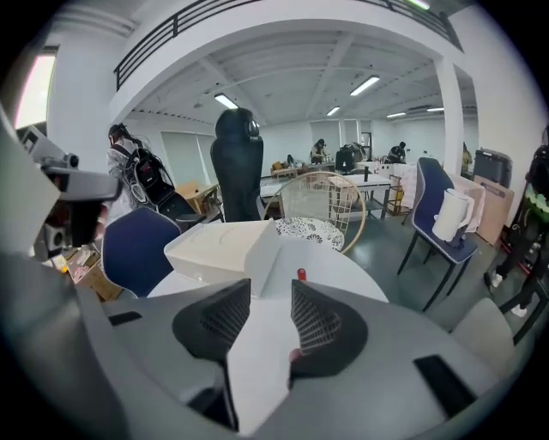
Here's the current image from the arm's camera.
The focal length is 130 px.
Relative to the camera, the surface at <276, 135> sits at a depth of 5.5 meters.
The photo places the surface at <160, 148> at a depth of 2.3 meters.
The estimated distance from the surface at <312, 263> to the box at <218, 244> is 0.2 meters.
